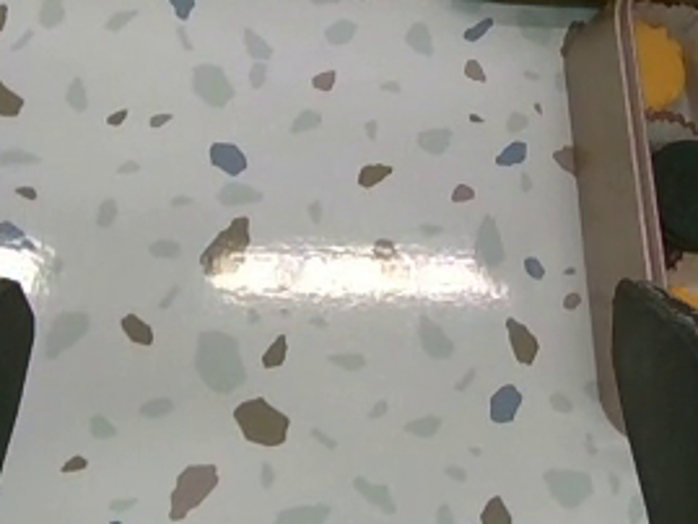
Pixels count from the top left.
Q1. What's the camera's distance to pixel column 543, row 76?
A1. Roughly 43.9 cm from the viewpoint.

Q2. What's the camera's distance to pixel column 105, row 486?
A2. Roughly 37.3 cm from the viewpoint.

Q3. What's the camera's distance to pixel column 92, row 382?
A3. Roughly 37.8 cm from the viewpoint.

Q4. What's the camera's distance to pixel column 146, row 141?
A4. Roughly 39.8 cm from the viewpoint.

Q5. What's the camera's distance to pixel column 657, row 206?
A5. Roughly 39.3 cm from the viewpoint.

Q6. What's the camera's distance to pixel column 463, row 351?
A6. Roughly 40.8 cm from the viewpoint.

